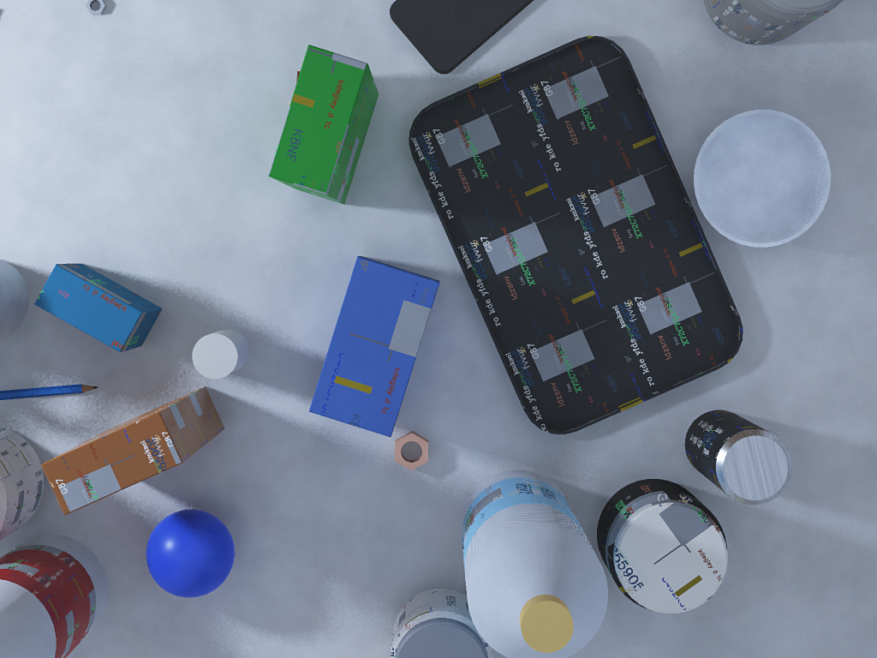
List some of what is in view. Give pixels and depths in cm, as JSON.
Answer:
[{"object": "nut", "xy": [404, 460], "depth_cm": 111.6}, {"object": "cylinder", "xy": [220, 354], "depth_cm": 106.0}]

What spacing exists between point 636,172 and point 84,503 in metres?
0.48

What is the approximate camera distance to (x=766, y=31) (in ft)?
3.43

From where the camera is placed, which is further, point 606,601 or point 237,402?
point 237,402

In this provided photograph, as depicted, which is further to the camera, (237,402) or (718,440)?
(237,402)

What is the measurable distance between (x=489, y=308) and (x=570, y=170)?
4.87 inches

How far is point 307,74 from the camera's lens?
93.6 centimetres

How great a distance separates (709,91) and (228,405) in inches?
17.57

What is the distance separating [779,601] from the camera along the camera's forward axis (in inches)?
44.72

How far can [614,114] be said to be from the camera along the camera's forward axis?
1.11 metres

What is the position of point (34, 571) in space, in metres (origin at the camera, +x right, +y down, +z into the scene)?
(-0.285, 0.171, 1.019)

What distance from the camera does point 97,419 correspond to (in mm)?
1128

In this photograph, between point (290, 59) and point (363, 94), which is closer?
point (363, 94)

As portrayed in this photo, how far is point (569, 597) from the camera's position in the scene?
0.85m

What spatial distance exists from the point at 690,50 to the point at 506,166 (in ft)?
0.55

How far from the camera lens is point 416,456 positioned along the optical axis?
3.706 ft

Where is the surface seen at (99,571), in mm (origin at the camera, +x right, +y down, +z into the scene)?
(-263, 189, 1122)

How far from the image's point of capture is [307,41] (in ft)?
3.65
